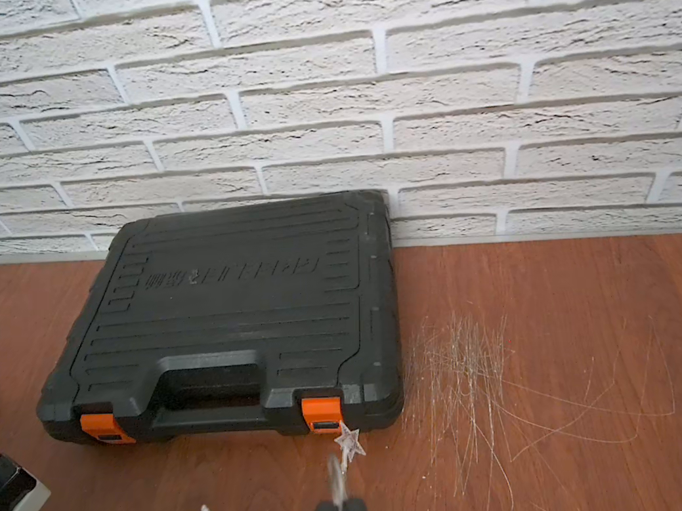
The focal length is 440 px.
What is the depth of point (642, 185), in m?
0.518
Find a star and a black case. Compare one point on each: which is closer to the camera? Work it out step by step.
Star: pixel (348, 440), depth ≈ 42.5 cm
Black case: pixel (239, 311), depth ≈ 47.1 cm
Compare the depths: 42.5 < 47.1
Answer: star
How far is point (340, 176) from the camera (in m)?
0.545
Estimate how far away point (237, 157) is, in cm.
54.0
